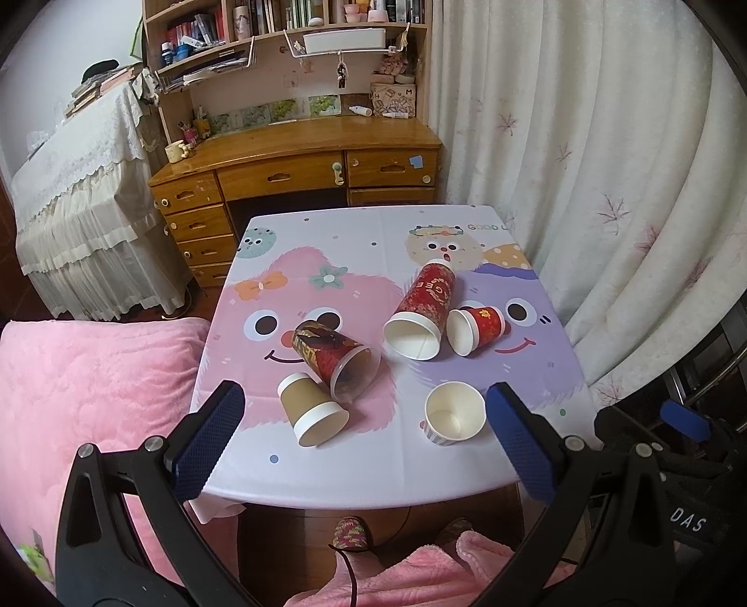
From the tall red cup at column 416, row 344 to the small red cup at column 473, row 327 it is 9.9 cm.
For the tall red cup at column 416, row 344, the width is 7.7 cm.
